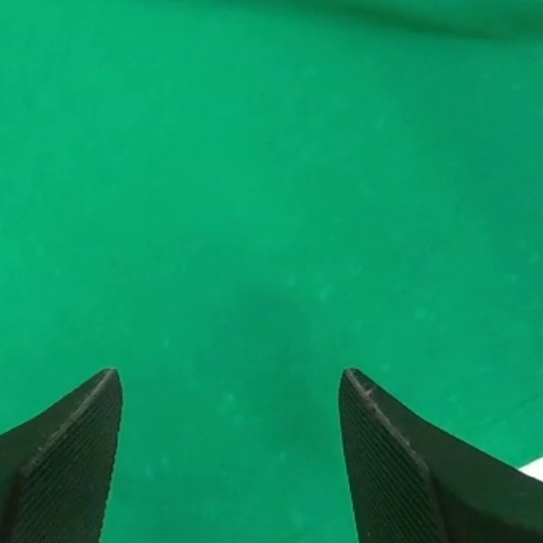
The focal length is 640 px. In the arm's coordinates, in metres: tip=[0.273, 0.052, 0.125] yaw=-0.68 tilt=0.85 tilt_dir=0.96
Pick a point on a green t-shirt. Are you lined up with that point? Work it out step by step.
Green t-shirt: pixel (224, 155)
Where the gripper would land, going straight down: (254, 344)
Offset right in the picture ≈ -0.012 m
Offset up in the picture ≈ 0.077 m
Picture right, in the arm's axes = (cos(yaw), sin(yaw)) = (cos(-0.68), sin(-0.68)) = (0.778, -0.629)
Picture up, in the arm's axes = (-sin(yaw), cos(yaw)) = (0.629, 0.778)
Move = offset right × picture right + offset up × picture up = -0.012 × (0.778, -0.629) + 0.077 × (0.629, 0.778) = (0.039, 0.067) m
New position = tip + move = (0.273, 0.052) + (0.039, 0.067) = (0.312, 0.119) m
Distance to move = √(0.039² + 0.067²) = 0.078 m
Lined up (within 0.02 m)? 0.078 ≥ 0.02, so no
